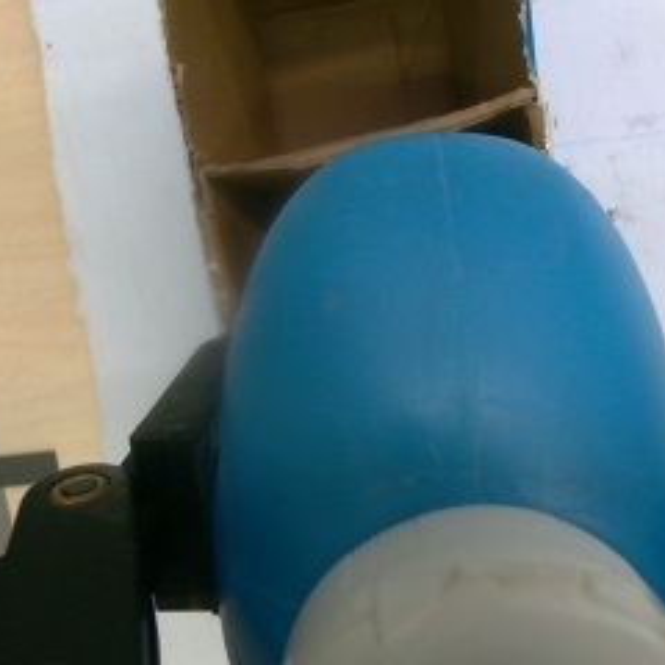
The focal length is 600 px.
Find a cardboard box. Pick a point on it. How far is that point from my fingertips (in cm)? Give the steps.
Where the fingertips would meet: pixel (417, 373), depth ≈ 11.4 cm
Cardboard box: pixel (311, 76), depth ≈ 31.6 cm
Ahead = object depth - fingertip depth = 31.6 - 11.4 = 20.2 cm
Right of the fingertips ≈ -3.8 cm
Down from the fingertips ≈ -14.3 cm
Straight-line distance = √(ahead² + right² + down²) = √(20.2² + (-3.8)² + (-14.3)²) = 25.0 cm
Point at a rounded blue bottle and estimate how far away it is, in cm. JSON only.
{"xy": [450, 364], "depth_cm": 6.5}
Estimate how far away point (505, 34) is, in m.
0.18
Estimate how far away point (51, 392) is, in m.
0.37
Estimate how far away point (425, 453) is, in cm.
6.2
